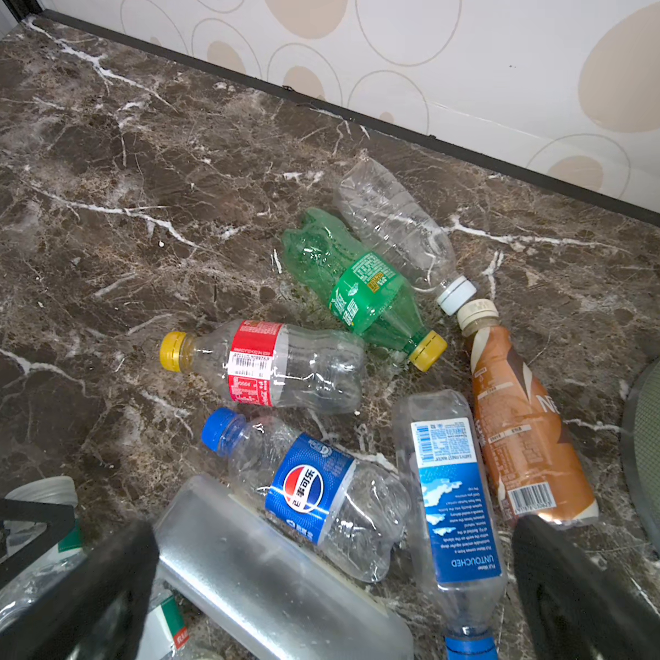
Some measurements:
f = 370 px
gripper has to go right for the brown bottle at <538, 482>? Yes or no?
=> yes
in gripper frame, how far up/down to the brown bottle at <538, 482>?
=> down 10.2 cm
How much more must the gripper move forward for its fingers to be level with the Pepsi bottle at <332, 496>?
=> 10.3 cm
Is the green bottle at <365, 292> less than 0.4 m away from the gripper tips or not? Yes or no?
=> yes
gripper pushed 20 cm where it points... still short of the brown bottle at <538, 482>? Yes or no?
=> no
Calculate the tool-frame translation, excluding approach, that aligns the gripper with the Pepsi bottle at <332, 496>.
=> right 0.1 cm, down 10.9 cm
